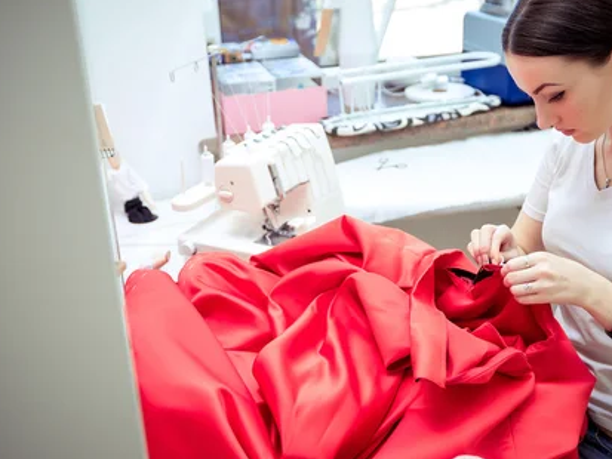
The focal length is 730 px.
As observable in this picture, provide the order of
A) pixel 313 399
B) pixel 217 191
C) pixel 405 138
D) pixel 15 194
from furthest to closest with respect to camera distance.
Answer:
pixel 405 138 → pixel 217 191 → pixel 313 399 → pixel 15 194

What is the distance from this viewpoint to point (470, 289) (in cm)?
119

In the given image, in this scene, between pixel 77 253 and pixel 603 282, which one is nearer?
pixel 77 253

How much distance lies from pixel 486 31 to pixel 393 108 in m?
0.51

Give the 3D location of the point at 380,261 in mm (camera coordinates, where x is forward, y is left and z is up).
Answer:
(1255, -128, -55)

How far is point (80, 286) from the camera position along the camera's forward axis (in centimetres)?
39

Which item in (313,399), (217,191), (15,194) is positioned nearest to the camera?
(15,194)

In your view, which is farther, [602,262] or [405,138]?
[405,138]

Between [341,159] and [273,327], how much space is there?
59.0 inches

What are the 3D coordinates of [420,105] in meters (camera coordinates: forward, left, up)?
(2.71, -0.43, 0.46)

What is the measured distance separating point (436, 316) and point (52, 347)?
729 mm

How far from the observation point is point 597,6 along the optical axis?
112cm

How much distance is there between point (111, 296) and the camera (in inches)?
15.5

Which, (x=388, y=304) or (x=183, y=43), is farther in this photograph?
(x=183, y=43)

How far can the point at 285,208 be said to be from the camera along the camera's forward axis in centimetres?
175

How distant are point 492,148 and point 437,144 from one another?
0.67 feet

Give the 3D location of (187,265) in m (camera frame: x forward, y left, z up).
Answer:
(1.33, 0.21, -0.07)

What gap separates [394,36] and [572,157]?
1951 millimetres

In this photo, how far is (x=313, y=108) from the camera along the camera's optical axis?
8.28ft

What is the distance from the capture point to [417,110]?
2.69 meters

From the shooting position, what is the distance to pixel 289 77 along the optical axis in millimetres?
2474

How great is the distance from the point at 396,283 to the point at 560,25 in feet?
1.61

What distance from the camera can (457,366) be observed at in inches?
37.7
